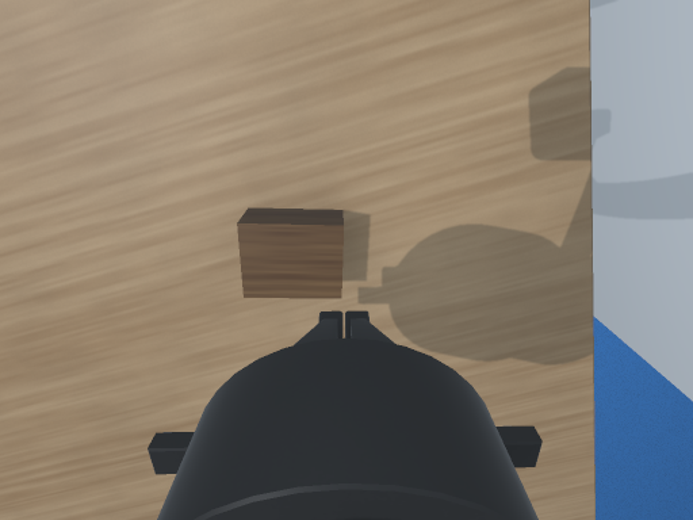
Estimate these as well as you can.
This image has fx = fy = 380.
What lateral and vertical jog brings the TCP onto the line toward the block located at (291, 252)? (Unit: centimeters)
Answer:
left 2.4 cm, up 2.2 cm
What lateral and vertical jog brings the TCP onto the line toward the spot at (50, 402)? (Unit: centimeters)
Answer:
left 18.1 cm, down 8.7 cm
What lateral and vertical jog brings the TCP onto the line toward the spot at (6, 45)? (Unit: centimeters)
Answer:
left 13.9 cm, up 10.6 cm
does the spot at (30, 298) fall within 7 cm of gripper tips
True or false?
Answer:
false
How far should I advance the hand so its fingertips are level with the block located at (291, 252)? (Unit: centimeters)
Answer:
3.0 cm
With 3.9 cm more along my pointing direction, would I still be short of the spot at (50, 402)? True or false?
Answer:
true
